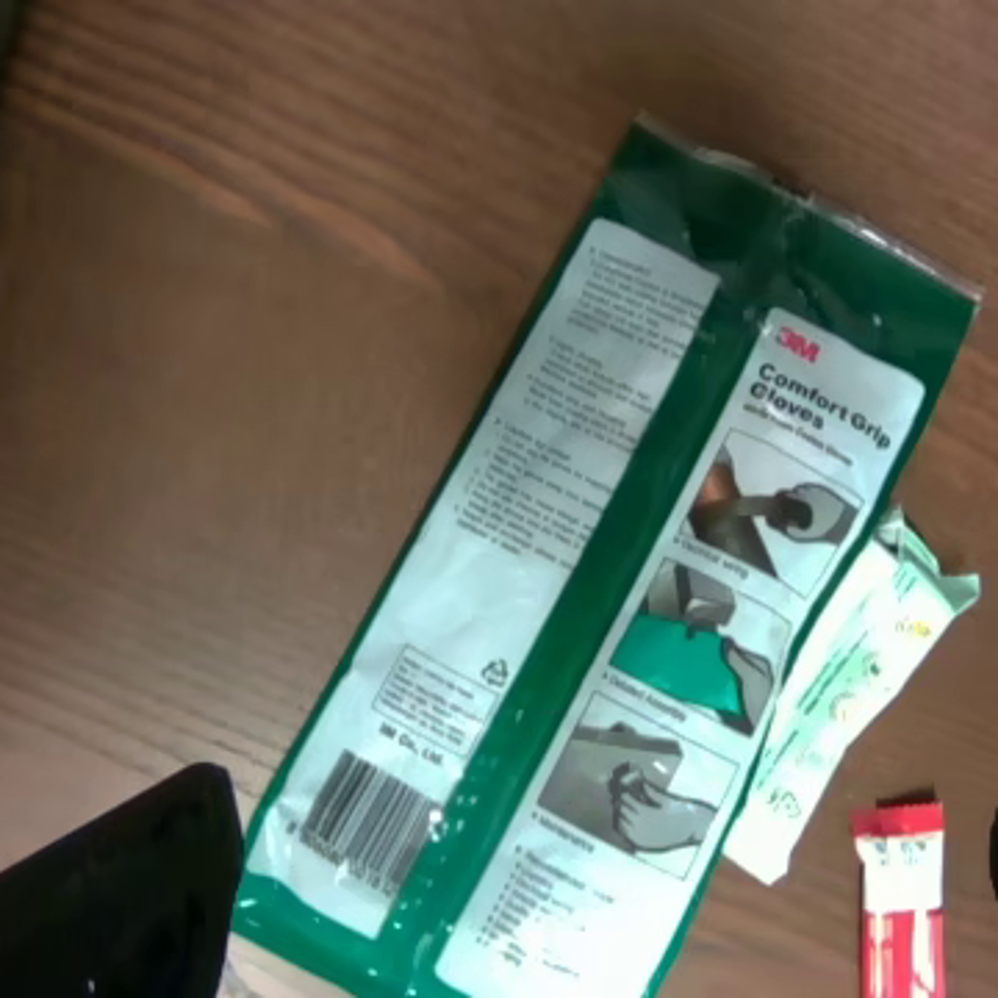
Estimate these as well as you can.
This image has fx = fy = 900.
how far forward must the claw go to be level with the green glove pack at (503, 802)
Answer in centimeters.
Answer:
Along the gripper's pointing direction, the green glove pack lies ahead of the fingertips by 13.7cm.
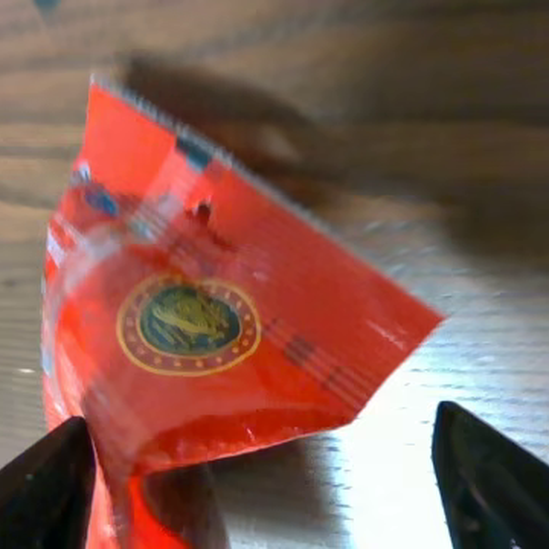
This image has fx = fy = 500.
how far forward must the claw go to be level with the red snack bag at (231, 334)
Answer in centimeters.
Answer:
Along the gripper's pointing direction, the red snack bag lies ahead of the fingertips by 1.1cm.
